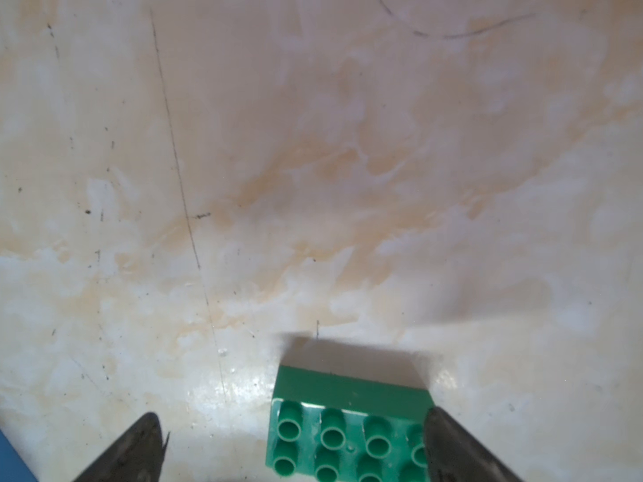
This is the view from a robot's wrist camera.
Straight-line range from the fingertips to the lime green brick: 1 inch.
